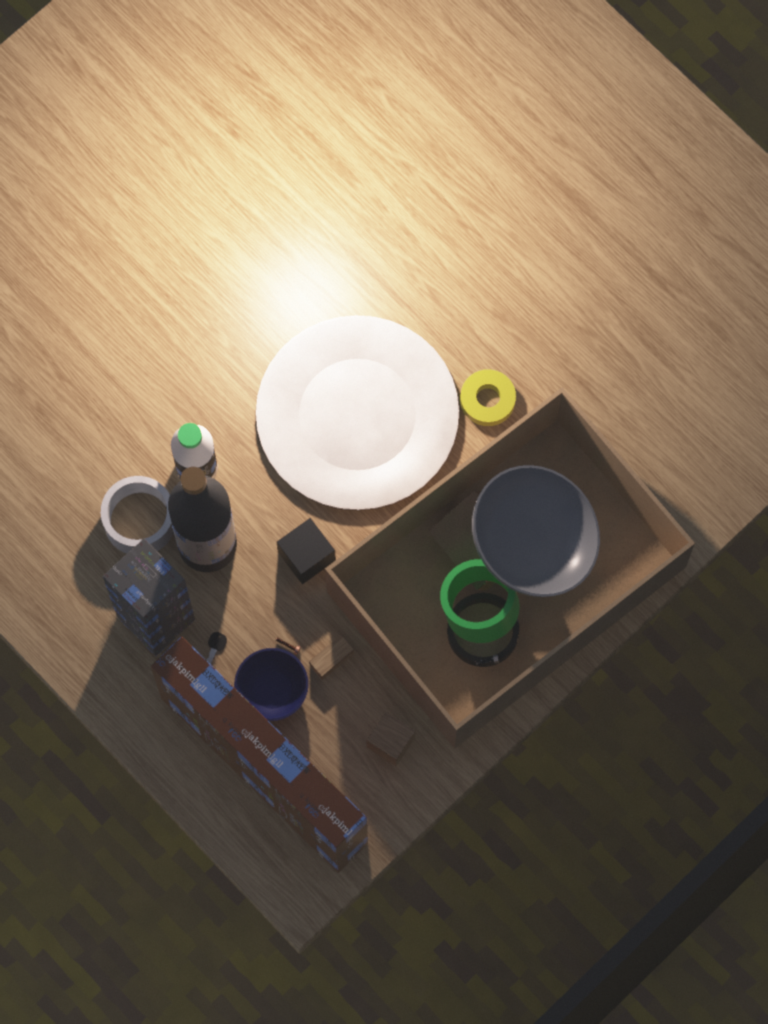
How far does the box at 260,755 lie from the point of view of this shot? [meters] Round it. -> 3.7
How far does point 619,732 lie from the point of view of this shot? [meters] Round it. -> 4.7
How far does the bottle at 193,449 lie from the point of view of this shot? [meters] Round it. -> 3.9
